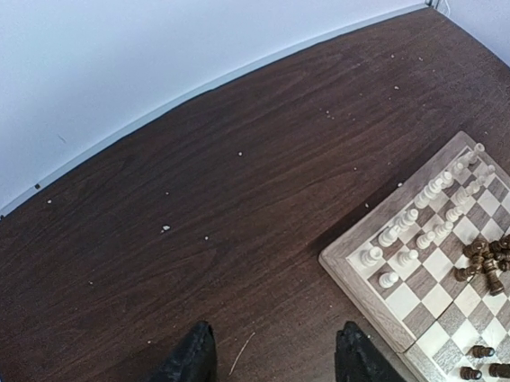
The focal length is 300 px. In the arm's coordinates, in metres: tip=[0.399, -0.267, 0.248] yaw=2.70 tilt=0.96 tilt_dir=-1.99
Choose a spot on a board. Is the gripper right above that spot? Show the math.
Board: pixel (431, 316)
Where the gripper would land: (281, 339)
Offset right in the picture ≈ 0.162 m
Offset up in the picture ≈ 0.011 m
Picture right, in the arm's axes = (cos(yaw), sin(yaw)) = (cos(2.70), sin(2.70)) = (-0.904, 0.427)
Picture up, in the arm's axes = (-sin(yaw), cos(yaw)) = (-0.427, -0.904)
Move = offset right × picture right + offset up × picture up = 0.162 × (-0.904, 0.427) + 0.011 × (-0.427, -0.904) = (-0.151, 0.059) m
Target = tip + move = (0.399, -0.267) + (-0.151, 0.059) = (0.248, -0.208) m
Length of the move = √((-0.151)² + 0.059²) = 0.162 m
Lined up (within 0.02 m)? 0.162 ≥ 0.02, so no
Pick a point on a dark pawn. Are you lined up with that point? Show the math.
Dark pawn: pixel (469, 373)
Where the gripper would land: (281, 339)
Offset right in the picture ≈ 0.202 m
Offset up in the picture ≈ -0.060 m
Picture right, in the arm's axes = (cos(yaw), sin(yaw)) = (cos(2.70), sin(2.70)) = (-0.904, 0.427)
Picture up, in the arm's axes = (-sin(yaw), cos(yaw)) = (-0.427, -0.904)
Move = offset right × picture right + offset up × picture up = 0.202 × (-0.904, 0.427) + (-0.060) × (-0.427, -0.904) = (-0.157, 0.140) m
Target = tip + move = (0.399, -0.267) + (-0.157, 0.140) = (0.242, -0.127) m
Length of the move = √((-0.157)² + 0.140²) = 0.210 m
Lined up (within 0.02 m)? 0.210 ≥ 0.02, so no
